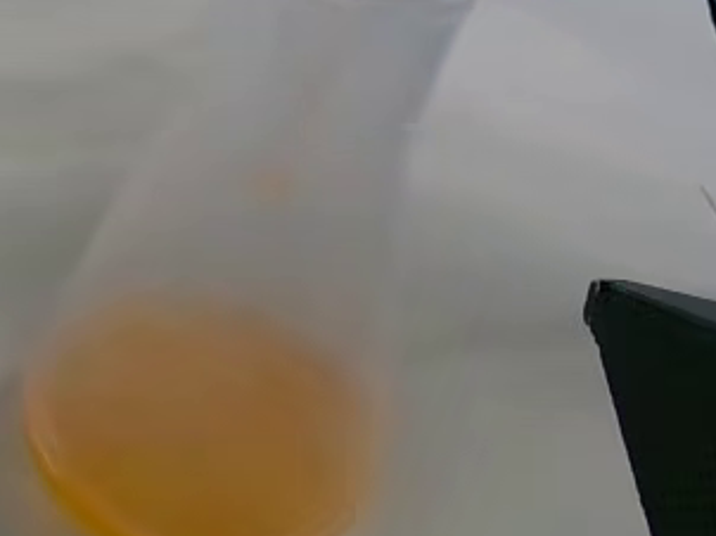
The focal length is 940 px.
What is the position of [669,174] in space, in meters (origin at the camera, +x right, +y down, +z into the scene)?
(0.146, -0.045, 0.470)

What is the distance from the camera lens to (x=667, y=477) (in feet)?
0.297

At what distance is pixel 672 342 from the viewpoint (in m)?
0.092

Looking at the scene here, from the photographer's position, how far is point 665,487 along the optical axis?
9.1 cm

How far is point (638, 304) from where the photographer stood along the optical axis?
99 mm

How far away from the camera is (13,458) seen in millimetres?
201

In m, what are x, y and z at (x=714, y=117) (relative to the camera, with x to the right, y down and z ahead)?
(0.196, -0.084, 0.552)

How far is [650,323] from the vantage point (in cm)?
9.6

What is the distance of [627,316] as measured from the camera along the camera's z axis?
0.101 metres

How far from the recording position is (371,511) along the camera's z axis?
0.751ft

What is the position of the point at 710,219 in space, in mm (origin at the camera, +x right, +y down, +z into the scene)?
(154, -22, 441)

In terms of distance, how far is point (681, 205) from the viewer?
44.6cm
